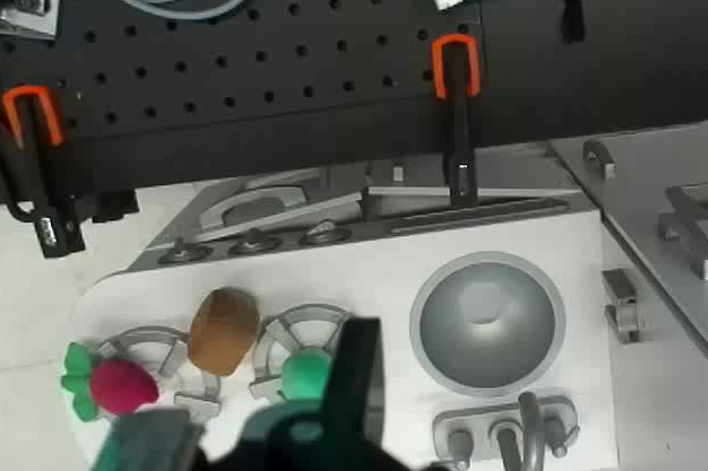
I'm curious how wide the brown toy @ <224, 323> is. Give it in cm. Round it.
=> Approximately 6 centimeters
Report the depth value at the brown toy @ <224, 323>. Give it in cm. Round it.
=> Approximately 79 centimeters
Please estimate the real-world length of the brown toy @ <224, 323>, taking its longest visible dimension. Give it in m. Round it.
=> Approximately 0.09 meters
